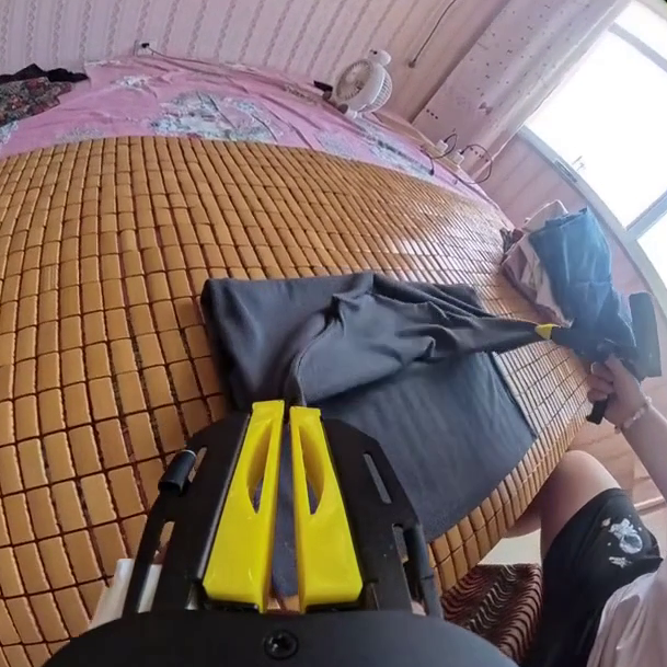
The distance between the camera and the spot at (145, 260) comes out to 306 millimetres.
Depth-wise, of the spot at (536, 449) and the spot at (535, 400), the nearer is the spot at (536, 449).
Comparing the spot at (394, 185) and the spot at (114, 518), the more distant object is the spot at (394, 185).
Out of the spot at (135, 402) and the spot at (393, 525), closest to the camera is the spot at (393, 525).
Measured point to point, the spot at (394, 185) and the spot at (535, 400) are 605 millimetres apart.
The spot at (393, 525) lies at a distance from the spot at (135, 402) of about 234 millimetres.
